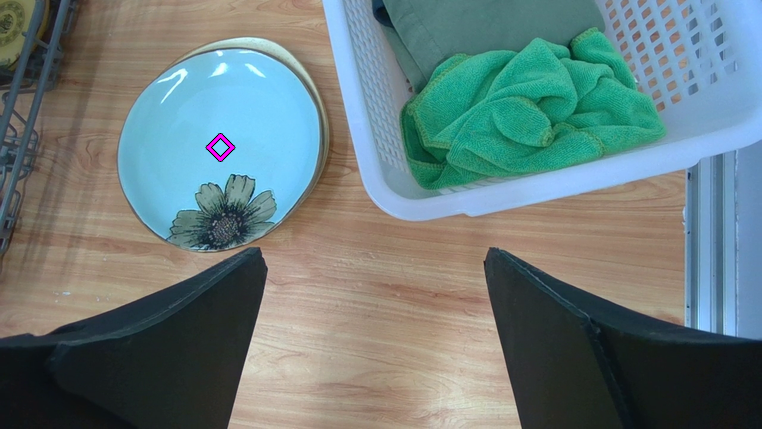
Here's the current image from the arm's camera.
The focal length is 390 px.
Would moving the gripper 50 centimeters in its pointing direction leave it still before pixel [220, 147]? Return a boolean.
false
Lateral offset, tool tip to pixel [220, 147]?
15.3 centimeters left
